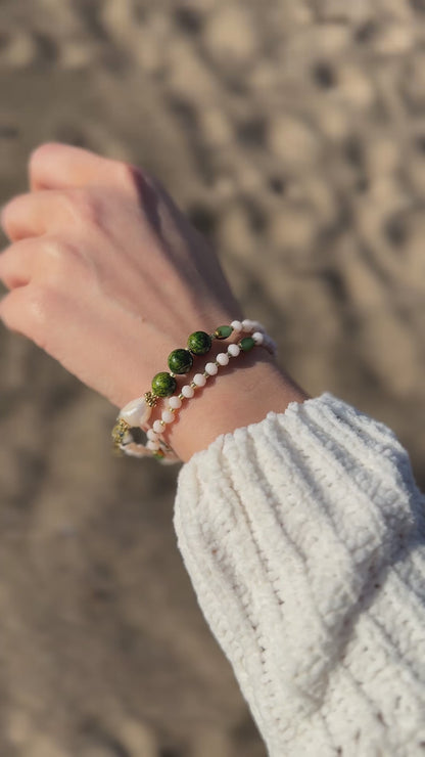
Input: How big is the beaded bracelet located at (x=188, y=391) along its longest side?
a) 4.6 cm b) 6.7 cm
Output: b)
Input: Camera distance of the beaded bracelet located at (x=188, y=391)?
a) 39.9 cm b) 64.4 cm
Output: a)
